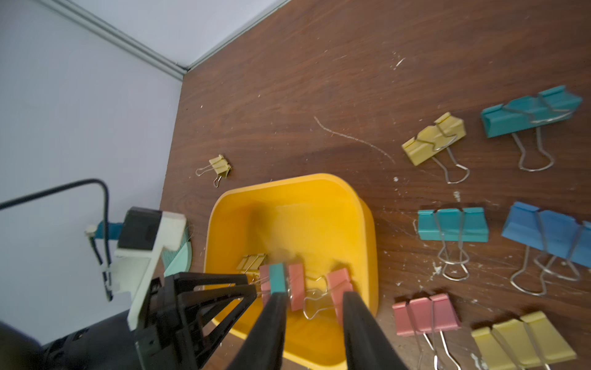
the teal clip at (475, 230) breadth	0.03 meters.
